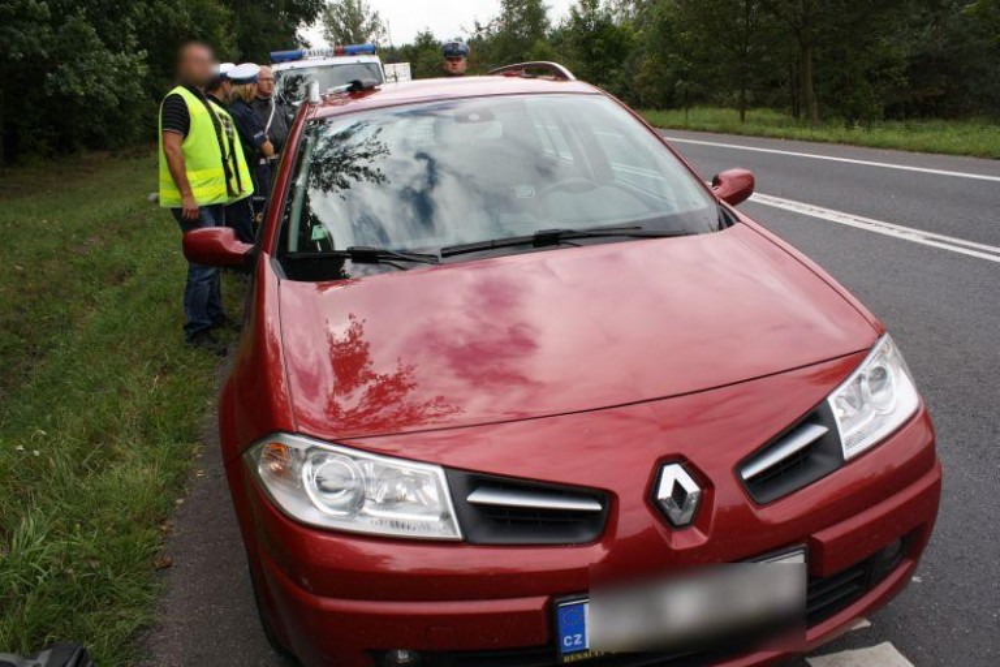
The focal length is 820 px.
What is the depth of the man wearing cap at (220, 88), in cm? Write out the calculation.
Edge pixels: (230, 62), (223, 108)
Real size ≈ 34.7 cm
Size in the image = √((230 − 223)² + (108 − 62)²) = 47 px
Distance from the camera = focal length × real size ÷ size in the image = 820 × 34.7 ÷ 47 = 605.4 cm
